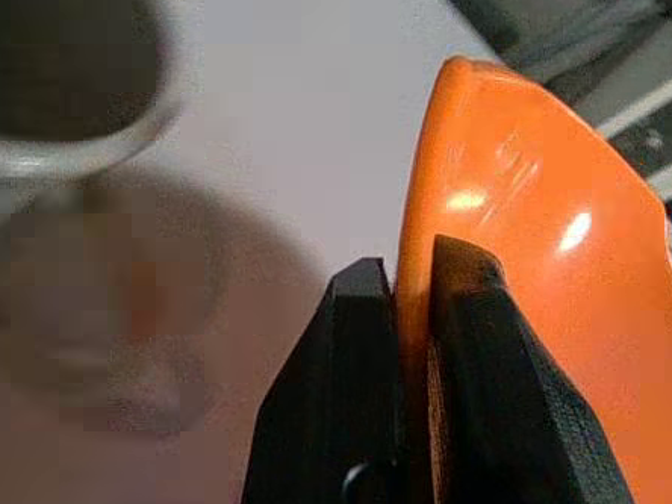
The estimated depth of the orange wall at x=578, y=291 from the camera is 190 mm.
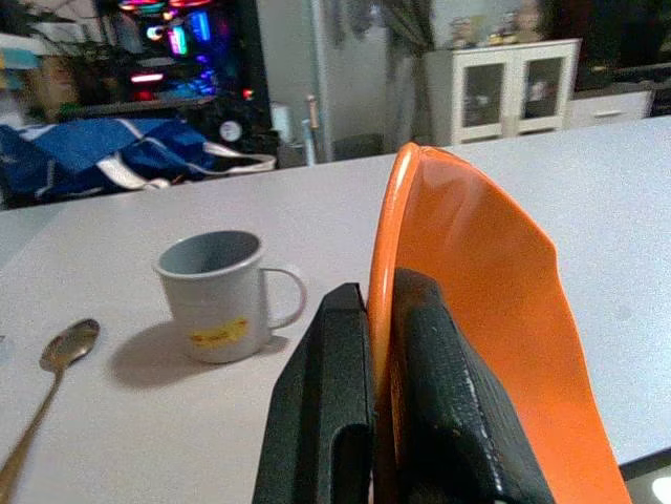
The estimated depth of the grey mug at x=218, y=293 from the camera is 287 mm.
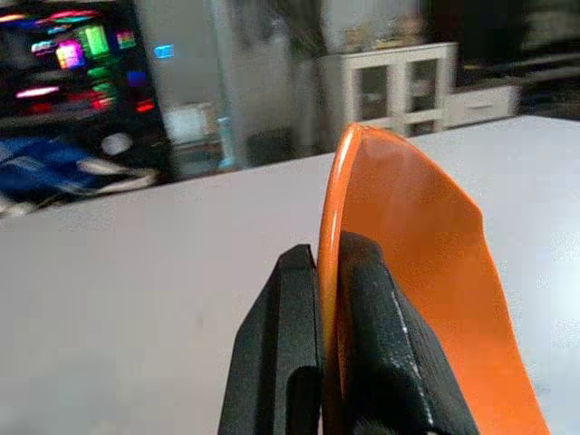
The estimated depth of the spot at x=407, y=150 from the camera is 134 mm.
